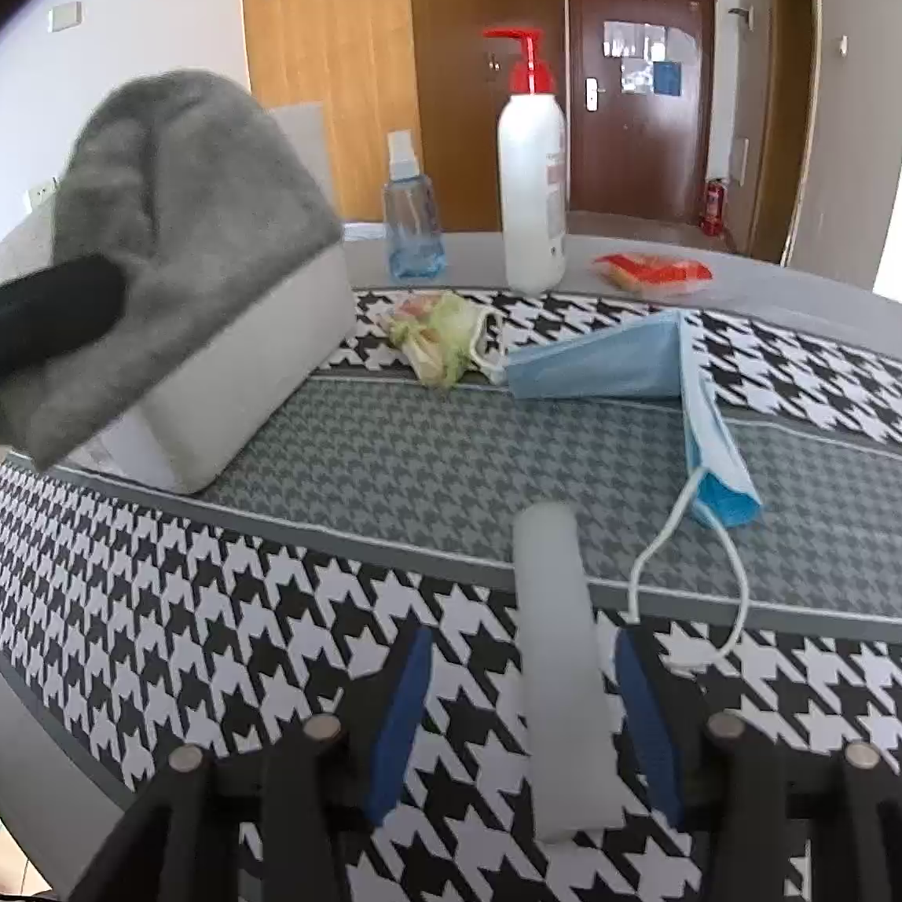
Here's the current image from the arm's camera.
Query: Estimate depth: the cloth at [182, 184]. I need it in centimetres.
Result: ~6.2 centimetres
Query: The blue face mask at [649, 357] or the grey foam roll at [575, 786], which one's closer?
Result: The grey foam roll
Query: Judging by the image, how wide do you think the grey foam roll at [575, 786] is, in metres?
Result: ~0.022 metres
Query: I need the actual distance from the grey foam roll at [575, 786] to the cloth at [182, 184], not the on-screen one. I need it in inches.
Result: ~6.5 inches
